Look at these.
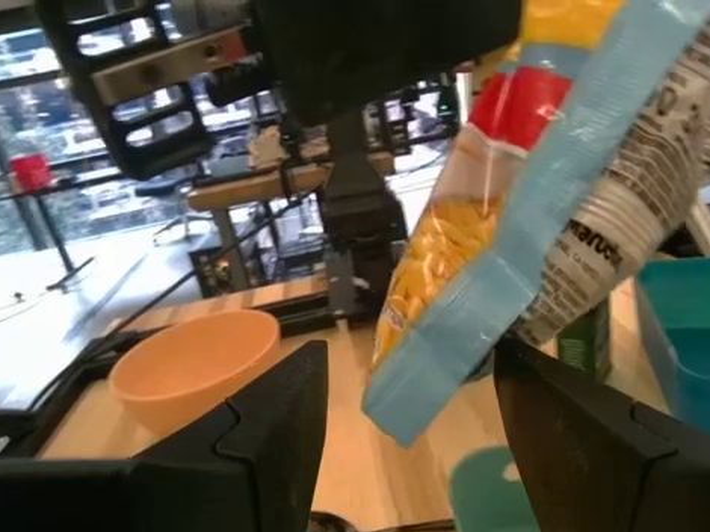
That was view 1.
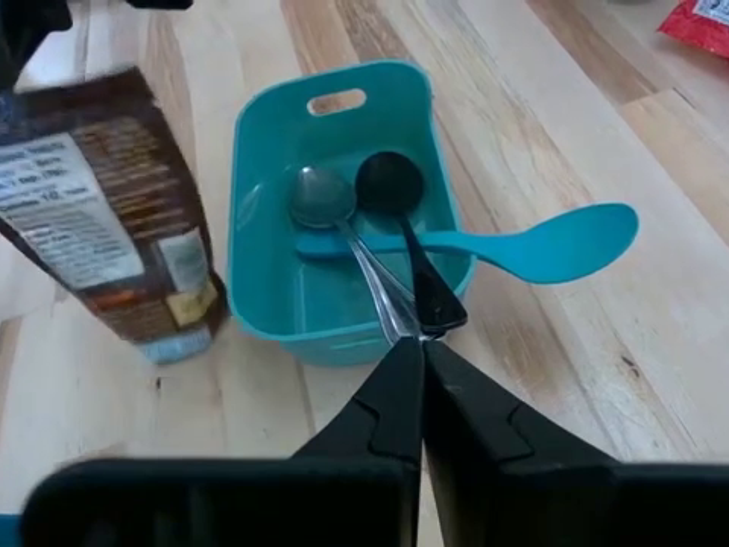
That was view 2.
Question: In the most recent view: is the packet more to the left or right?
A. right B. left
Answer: B. left

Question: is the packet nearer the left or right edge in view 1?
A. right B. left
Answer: A. right

